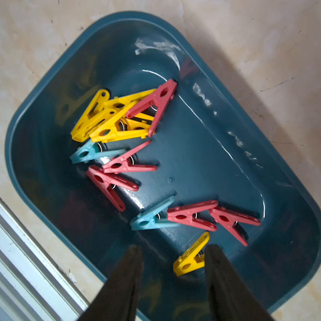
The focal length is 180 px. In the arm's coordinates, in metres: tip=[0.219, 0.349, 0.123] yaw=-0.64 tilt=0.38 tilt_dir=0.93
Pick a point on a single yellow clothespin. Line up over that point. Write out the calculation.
Single yellow clothespin: pixel (190, 258)
Going straight down, the gripper lands at: (170, 200)
Gap right in the picture ≈ 0.023 m
Gap up in the picture ≈ -0.063 m
Picture right, in the arm's axes = (cos(yaw), sin(yaw)) = (cos(-0.64), sin(-0.64)) = (0.802, -0.597)
Picture up, in the arm's axes = (-sin(yaw), cos(yaw)) = (0.597, 0.802)
Move = gap right × picture right + gap up × picture up = 0.023 × (0.802, -0.597) + (-0.063) × (0.597, 0.802) = (-0.019, -0.064) m
Goal = tip + move = (0.219, 0.349) + (-0.019, -0.064) = (0.200, 0.285) m
Distance to move = √((-0.019)² + (-0.064)²) = 0.067 m
Already lined up (within 0.02 m)? 0.067 ≥ 0.02, so no
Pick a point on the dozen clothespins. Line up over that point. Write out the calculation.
Dozen clothespins: pixel (124, 166)
Going straight down, the gripper lands at: (170, 200)
Gap right in the picture ≈ -0.049 m
Gap up in the picture ≈ 0.034 m
Picture right, in the arm's axes = (cos(yaw), sin(yaw)) = (cos(-0.64), sin(-0.64)) = (0.802, -0.597)
Picture up, in the arm's axes = (-sin(yaw), cos(yaw)) = (0.597, 0.802)
Move = gap right × picture right + gap up × picture up = -0.049 × (0.802, -0.597) + 0.034 × (0.597, 0.802) = (-0.019, 0.057) m
Goal = tip + move = (0.219, 0.349) + (-0.019, 0.057) = (0.200, 0.406) m
Distance to move = √((-0.019)² + 0.057²) = 0.060 m
Already lined up (within 0.02 m)? 0.060 ≥ 0.02, so no
